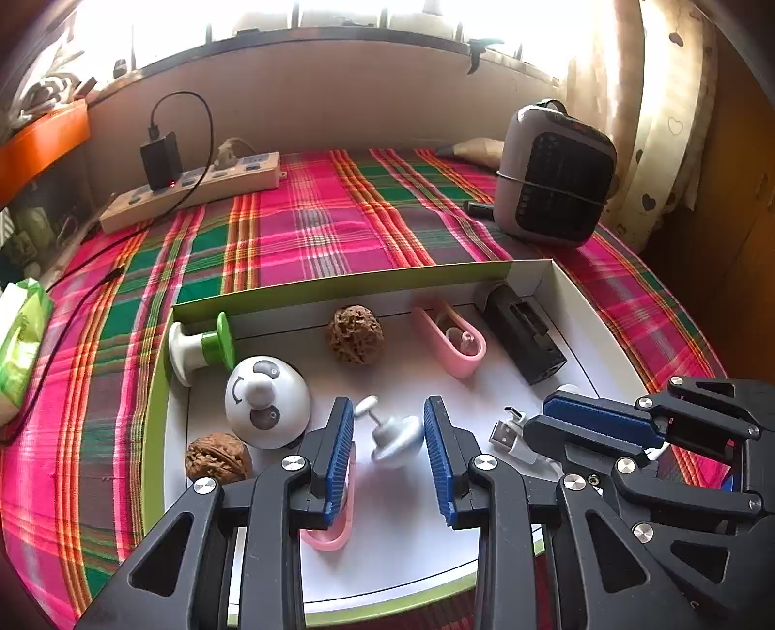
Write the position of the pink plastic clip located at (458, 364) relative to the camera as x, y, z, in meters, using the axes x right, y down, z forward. (0.036, 0.018, 0.148)
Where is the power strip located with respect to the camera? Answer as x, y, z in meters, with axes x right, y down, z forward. (-0.147, -0.173, 0.275)
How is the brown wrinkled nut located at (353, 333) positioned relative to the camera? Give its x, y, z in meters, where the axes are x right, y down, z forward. (-0.015, 0.002, 0.137)
